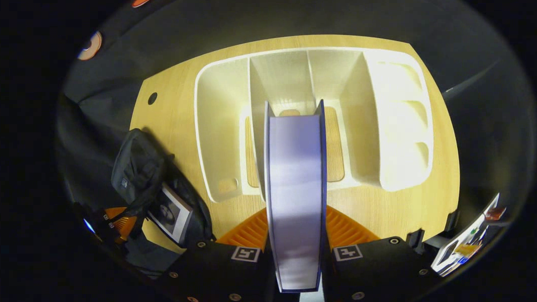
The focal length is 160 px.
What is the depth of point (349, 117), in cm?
30.2
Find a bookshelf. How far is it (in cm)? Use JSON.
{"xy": [221, 121], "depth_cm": 28.0}
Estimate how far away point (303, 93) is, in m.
0.310
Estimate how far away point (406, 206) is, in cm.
29.0
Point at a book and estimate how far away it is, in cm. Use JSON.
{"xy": [294, 197], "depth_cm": 8.7}
